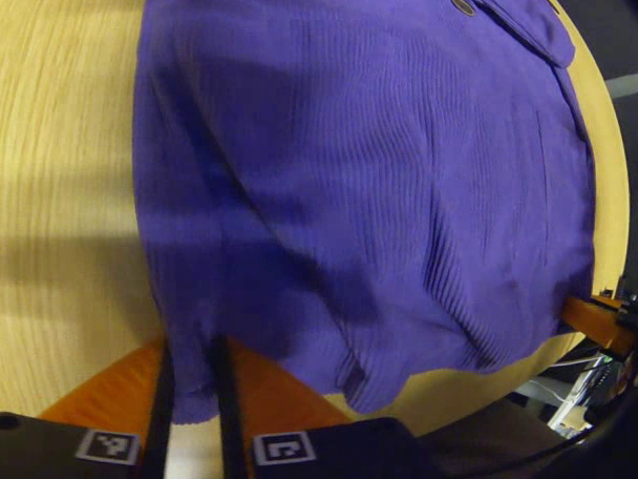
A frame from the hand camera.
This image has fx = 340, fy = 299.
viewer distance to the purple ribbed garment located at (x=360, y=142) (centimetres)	14.9
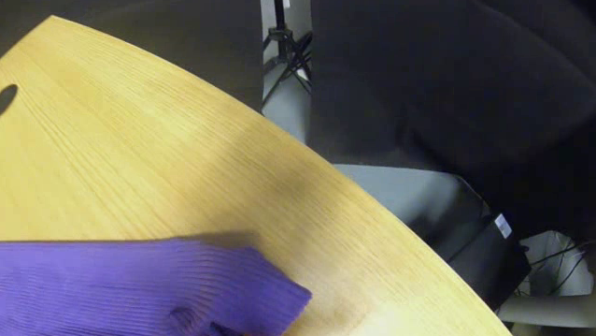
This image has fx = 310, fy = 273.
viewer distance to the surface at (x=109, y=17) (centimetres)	35.8
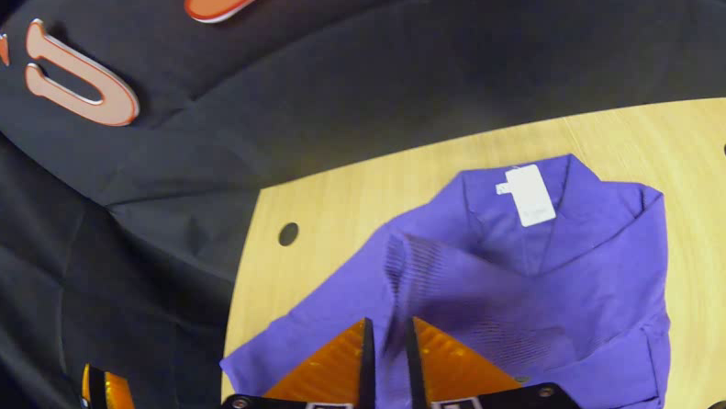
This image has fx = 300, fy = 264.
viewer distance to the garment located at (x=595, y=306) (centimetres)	24.0
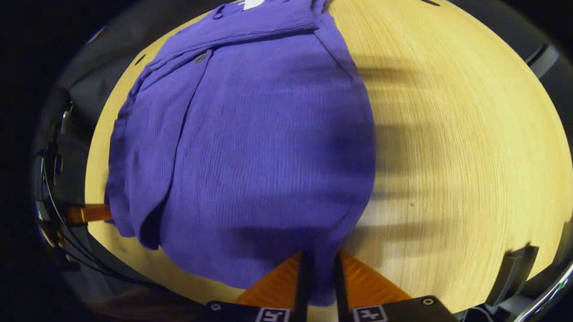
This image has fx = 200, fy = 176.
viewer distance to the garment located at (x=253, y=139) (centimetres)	15.5
